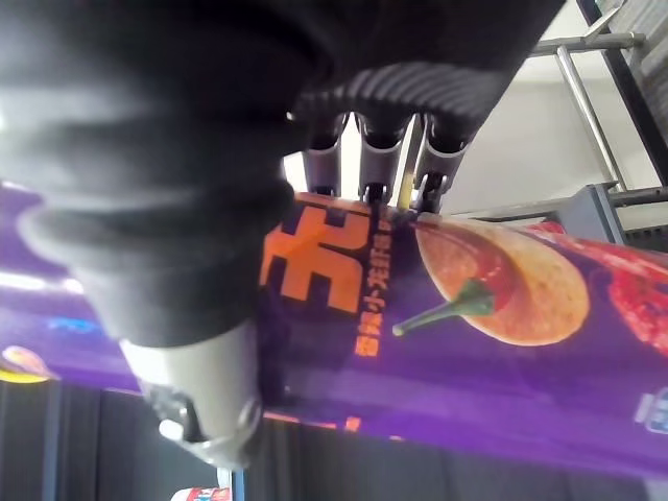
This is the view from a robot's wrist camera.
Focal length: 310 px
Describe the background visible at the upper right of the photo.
Pale surface with metal rails
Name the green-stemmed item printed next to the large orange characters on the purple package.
A red chili pepper
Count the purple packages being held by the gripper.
One
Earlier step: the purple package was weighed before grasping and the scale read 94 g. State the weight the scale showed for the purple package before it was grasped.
The scale showed 94 g for the purple package.
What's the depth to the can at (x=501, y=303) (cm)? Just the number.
8.5
